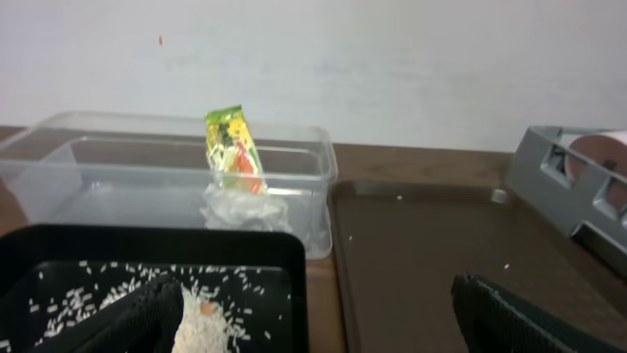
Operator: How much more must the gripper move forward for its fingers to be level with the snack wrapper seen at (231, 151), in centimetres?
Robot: 26.7 cm.
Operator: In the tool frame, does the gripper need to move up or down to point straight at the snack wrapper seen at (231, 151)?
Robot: You'd move down.
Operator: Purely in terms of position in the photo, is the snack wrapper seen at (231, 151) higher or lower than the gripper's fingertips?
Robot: In the photo, the snack wrapper seen at (231, 151) appears higher than the gripper's fingertips.
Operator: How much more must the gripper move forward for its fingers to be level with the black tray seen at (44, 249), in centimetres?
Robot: 16.9 cm.
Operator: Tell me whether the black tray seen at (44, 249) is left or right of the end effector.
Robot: I'm going with left.
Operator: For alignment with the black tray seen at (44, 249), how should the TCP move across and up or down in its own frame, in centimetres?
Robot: Go 26.0 cm to the left and 12.4 cm down.
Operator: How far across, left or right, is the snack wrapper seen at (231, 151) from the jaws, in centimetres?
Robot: Best guess: 9.6 cm to the left.
